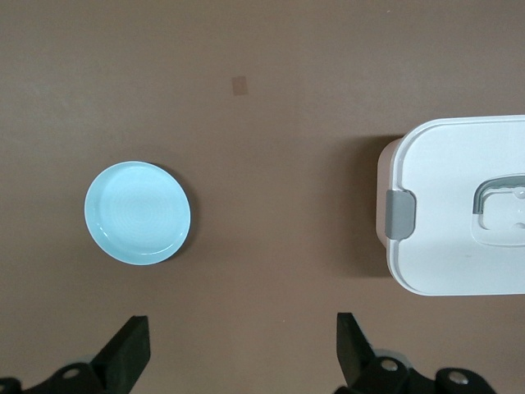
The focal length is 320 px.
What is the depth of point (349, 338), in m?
0.125
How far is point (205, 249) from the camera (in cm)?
57.8
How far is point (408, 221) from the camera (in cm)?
40.3
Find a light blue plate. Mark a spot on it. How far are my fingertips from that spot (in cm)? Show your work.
Where the fingertips would meet: at (245, 320), depth ≈ 16.4 cm
Light blue plate: at (135, 207), depth ≈ 56.2 cm
Forward = object depth - fingertip depth = 56.2 - 16.4 = 39.8 cm
Right of the fingertips ≈ -21.9 cm
Down from the fingertips ≈ -5.0 cm
Distance = √(forward² + right² + down²) = √(39.8² + (-21.9)² + (-5.0)²) = 45.7 cm
